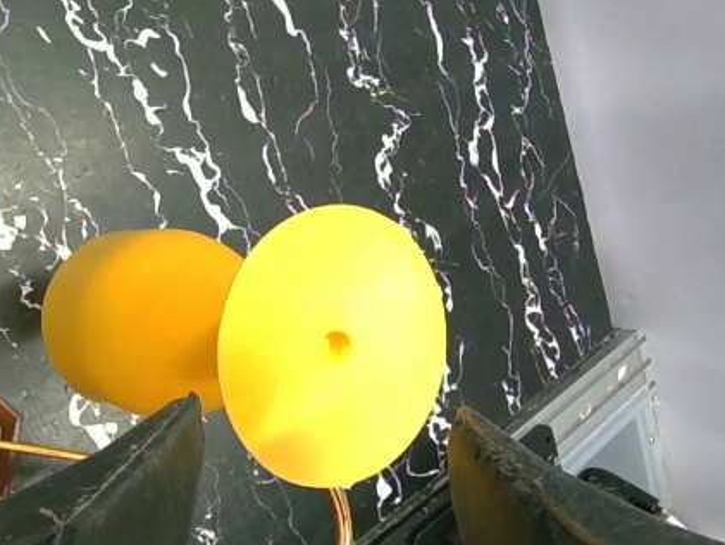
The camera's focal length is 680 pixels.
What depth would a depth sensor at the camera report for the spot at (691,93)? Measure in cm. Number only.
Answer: 62.2
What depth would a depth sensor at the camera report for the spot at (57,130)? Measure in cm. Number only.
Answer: 38.9
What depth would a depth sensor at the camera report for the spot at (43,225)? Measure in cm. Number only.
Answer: 38.2
